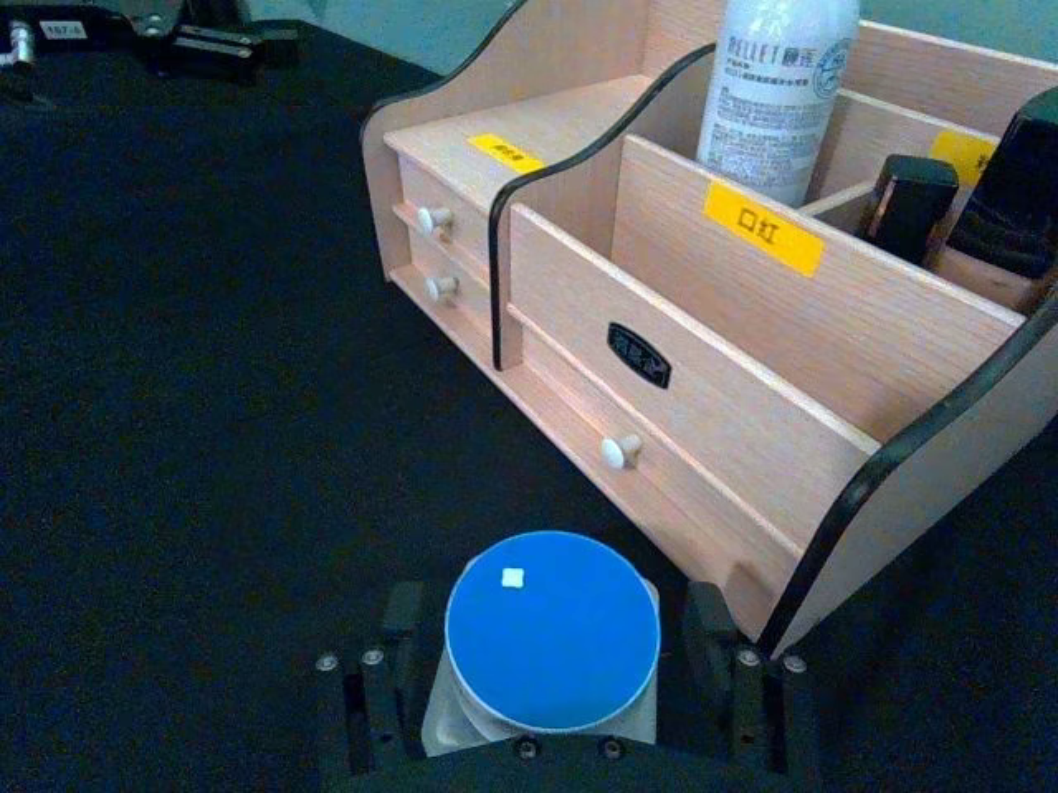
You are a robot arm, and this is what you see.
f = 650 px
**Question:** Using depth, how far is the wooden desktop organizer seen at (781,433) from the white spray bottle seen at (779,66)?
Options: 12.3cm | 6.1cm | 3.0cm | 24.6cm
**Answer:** 12.3cm

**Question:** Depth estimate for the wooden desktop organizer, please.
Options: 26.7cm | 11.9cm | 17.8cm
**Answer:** 17.8cm

